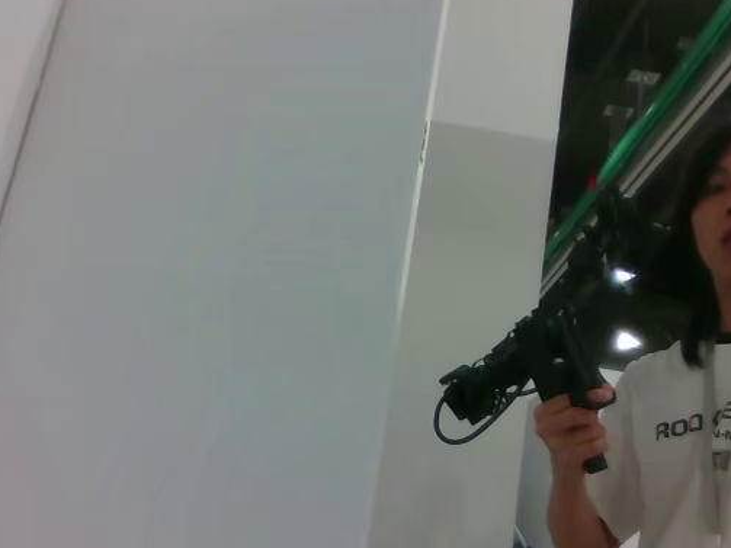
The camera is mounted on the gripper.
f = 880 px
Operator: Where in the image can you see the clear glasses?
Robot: This photo doesn't show any clear glasses.
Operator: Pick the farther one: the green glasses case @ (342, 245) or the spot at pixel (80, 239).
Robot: I'd need a view that shows the green glasses case, and this one doesn't.
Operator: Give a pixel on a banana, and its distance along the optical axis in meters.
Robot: I don't see the banana anywhere in the frame.
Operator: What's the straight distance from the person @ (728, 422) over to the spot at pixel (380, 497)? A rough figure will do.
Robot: 0.9m
